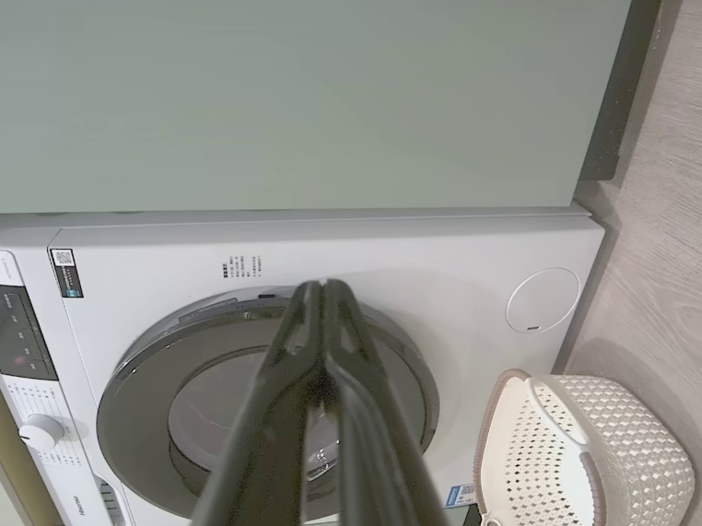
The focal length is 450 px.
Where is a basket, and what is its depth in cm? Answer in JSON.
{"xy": [597, 483], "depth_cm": 47.4}
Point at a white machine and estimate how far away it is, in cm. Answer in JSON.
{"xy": [125, 303], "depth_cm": 57.2}
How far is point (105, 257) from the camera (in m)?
0.537
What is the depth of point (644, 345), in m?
0.601
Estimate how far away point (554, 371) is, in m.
0.761
